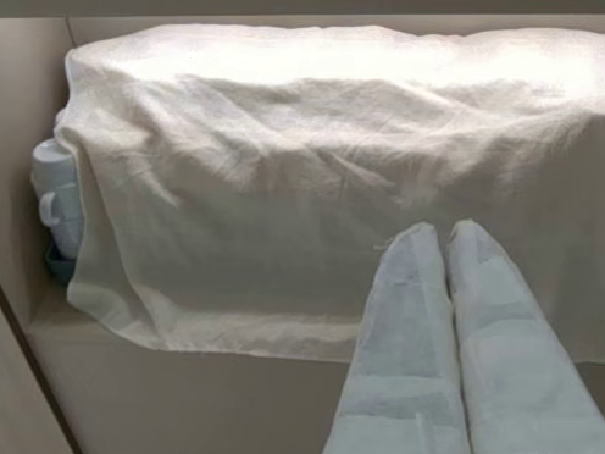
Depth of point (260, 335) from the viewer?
930 mm.
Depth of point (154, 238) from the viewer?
957 mm.
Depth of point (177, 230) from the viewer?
951 mm.
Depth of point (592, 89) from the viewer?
874 mm.
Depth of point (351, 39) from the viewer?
1005 mm.
